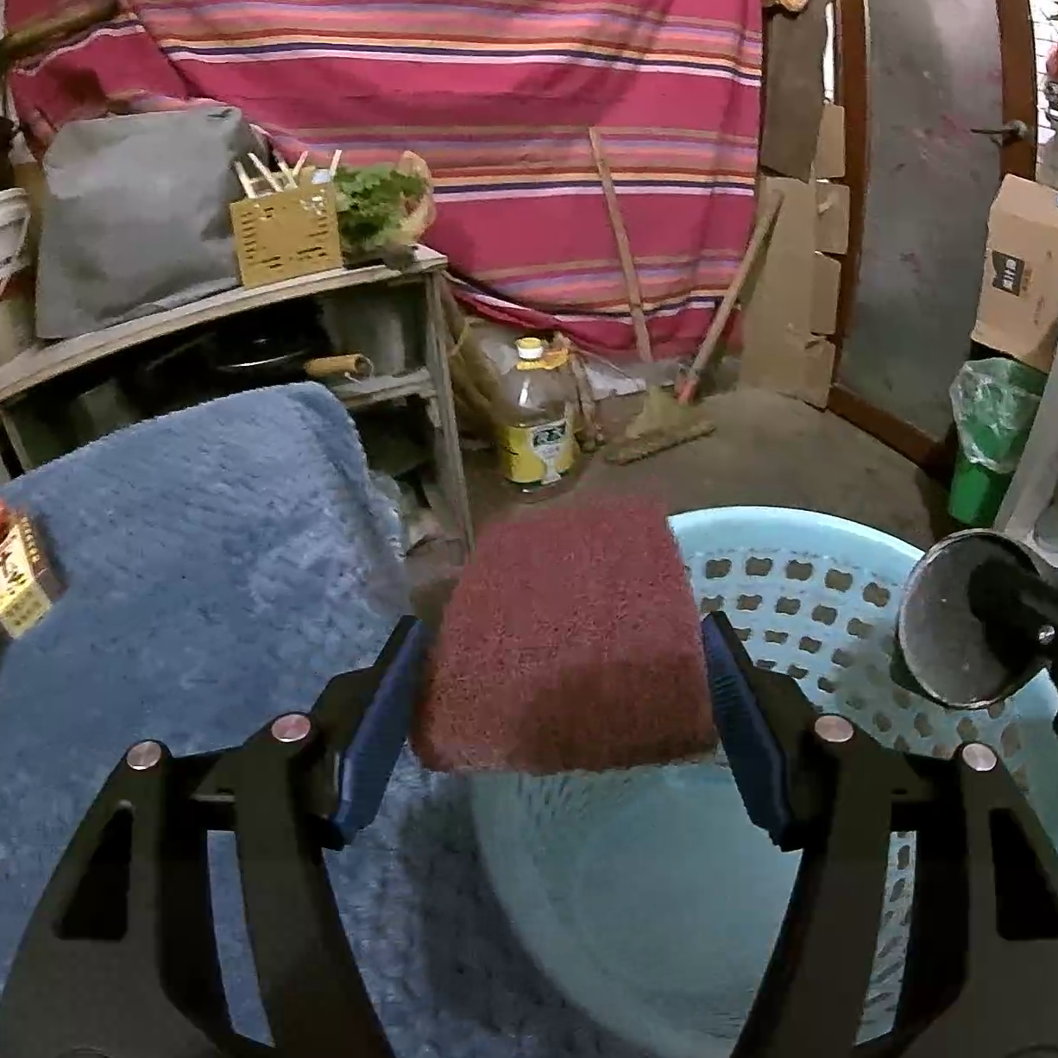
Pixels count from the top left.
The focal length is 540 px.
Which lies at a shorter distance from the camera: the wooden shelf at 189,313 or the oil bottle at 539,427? wooden shelf
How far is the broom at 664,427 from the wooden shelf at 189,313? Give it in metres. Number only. 1.084
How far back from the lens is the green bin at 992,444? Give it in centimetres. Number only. 68.7
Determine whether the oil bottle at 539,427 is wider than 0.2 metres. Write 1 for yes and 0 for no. 0
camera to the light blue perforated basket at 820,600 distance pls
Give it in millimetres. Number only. 263
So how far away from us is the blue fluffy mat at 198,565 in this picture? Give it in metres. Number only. 0.220
